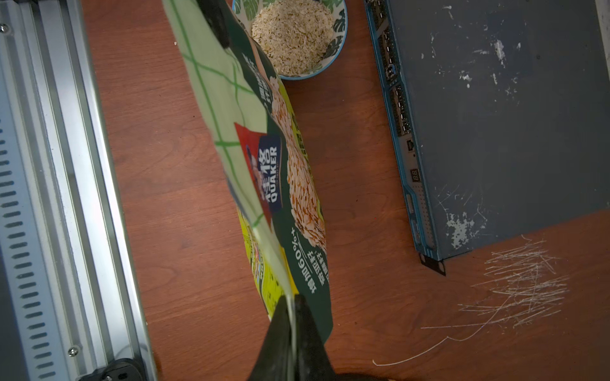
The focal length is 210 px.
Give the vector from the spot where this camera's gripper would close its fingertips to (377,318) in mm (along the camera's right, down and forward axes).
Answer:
(115, 120, 201)

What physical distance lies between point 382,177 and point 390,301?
6.34 inches

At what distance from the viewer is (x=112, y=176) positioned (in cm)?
25.8

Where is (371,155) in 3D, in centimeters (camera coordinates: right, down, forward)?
(10.6, -4.1, 29.5)

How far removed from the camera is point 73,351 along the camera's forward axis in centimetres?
24.9

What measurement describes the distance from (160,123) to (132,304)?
0.685 feet

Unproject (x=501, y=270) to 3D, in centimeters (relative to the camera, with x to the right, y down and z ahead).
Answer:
(31.1, 11.6, 32.0)

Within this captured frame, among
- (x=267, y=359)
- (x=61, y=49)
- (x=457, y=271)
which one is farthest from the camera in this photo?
(x=457, y=271)

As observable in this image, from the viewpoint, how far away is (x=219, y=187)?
27.3cm

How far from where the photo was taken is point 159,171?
264 mm

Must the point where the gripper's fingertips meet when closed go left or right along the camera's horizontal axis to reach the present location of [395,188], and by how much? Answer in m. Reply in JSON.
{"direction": "right", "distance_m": 0.141}

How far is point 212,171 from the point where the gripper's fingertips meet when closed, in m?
0.22

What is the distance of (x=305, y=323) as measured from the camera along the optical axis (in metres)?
0.07

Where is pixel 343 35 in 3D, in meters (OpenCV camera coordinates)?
(0.055, -0.156, 0.235)

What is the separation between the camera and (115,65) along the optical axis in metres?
0.26

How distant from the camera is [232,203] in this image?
27.4 centimetres

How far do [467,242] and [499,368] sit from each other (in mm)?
219

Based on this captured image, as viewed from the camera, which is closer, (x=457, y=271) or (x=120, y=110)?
(x=120, y=110)

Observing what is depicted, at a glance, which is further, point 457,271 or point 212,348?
point 457,271

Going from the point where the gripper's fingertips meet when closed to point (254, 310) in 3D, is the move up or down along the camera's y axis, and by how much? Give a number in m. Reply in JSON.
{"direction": "down", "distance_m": 0.098}

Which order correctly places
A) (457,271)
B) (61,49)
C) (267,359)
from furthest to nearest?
(457,271) → (61,49) → (267,359)

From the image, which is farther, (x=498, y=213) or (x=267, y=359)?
(x=498, y=213)

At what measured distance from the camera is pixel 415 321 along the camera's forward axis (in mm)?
303

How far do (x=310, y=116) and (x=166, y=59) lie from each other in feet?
0.62

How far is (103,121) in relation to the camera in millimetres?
257

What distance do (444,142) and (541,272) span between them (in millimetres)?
271

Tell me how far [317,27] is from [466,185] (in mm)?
250
